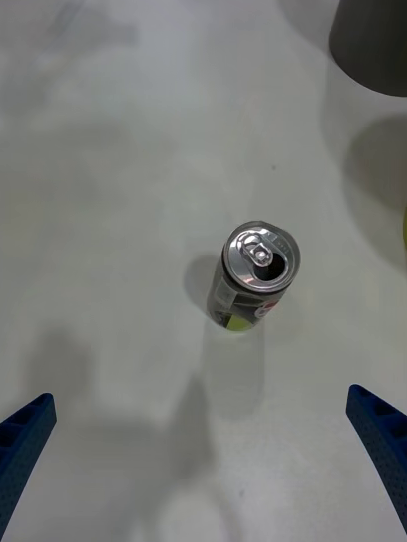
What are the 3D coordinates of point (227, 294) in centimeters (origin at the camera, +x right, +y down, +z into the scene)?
(1.7, 1.7, 27.5)

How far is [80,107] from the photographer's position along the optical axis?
0.419 m

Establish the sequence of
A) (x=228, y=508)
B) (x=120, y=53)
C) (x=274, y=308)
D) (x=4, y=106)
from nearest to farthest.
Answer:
(x=228, y=508) < (x=274, y=308) < (x=4, y=106) < (x=120, y=53)

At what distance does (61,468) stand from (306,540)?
19.0 centimetres

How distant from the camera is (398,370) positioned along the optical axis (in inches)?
13.46

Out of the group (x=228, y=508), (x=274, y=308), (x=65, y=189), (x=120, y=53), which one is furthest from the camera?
(x=120, y=53)

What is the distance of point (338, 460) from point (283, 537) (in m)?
0.072

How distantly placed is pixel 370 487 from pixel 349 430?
0.044 meters

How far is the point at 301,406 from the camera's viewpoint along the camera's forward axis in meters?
0.320

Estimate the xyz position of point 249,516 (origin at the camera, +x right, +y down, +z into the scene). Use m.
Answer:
(0.034, 0.183, 0.282)

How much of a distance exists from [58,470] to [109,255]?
17.9 cm

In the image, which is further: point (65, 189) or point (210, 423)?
point (65, 189)

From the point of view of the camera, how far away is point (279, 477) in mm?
296

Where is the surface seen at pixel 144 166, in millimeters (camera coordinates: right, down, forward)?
(-59, -104, 397)

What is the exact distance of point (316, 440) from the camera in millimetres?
311

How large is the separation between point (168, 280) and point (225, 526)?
19.9 cm

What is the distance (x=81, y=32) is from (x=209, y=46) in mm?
150

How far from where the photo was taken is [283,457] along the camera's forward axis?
302 millimetres

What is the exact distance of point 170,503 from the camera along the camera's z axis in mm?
279

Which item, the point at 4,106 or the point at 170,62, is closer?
the point at 4,106

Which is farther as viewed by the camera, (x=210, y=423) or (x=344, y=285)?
(x=344, y=285)

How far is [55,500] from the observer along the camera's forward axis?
0.889 feet

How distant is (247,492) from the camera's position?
28.9 centimetres
